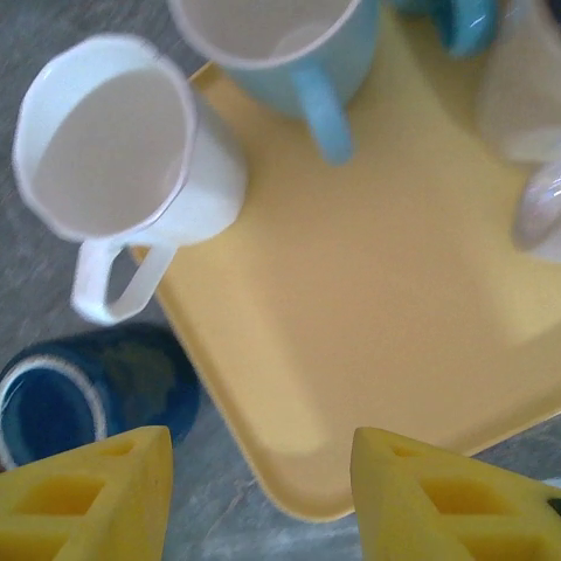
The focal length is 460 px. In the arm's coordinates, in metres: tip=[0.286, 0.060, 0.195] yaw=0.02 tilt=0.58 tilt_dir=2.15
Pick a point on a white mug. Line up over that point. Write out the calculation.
White mug: pixel (117, 152)
Going straight down, the gripper lands at: (365, 346)
Error right in the picture ≈ -0.120 m
Error up in the picture ≈ 0.104 m
Picture right, in the arm's axes = (cos(yaw), sin(yaw)) = (cos(0.02), sin(0.02)) = (1.000, 0.020)
Picture up, in the arm's axes = (-sin(yaw), cos(yaw)) = (-0.020, 1.000)
Move = error right * picture right + error up * picture up = -0.120 * (1.000, 0.020) + 0.104 * (-0.020, 1.000) = (-0.122, 0.102) m
New position = tip + move = (0.286, 0.060) + (-0.122, 0.102) = (0.164, 0.162) m
Length of the move = sqrt((-0.122)^2 + 0.102^2) = 0.159 m
Lined up to begin with (within 0.02 m)? 0.159 >= 0.02, so no
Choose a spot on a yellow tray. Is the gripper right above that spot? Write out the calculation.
Yellow tray: pixel (374, 316)
Going straight down, the gripper lands at: (365, 346)
Error right in the picture ≈ 0.005 m
Error up in the picture ≈ 0.017 m
Picture right, in the arm's axes = (cos(yaw), sin(yaw)) = (cos(0.02), sin(0.02)) = (1.000, 0.020)
Picture up, in the arm's axes = (-sin(yaw), cos(yaw)) = (-0.020, 1.000)
Move = error right * picture right + error up * picture up = 0.005 * (1.000, 0.020) + 0.017 * (-0.020, 1.000) = (0.005, 0.017) m
New position = tip + move = (0.286, 0.060) + (0.005, 0.017) = (0.291, 0.077) m
Length of the move = sqrt(0.005^2 + 0.017^2) = 0.018 m
Lined up (within 0.02 m)? 0.018 < 0.02, so yes
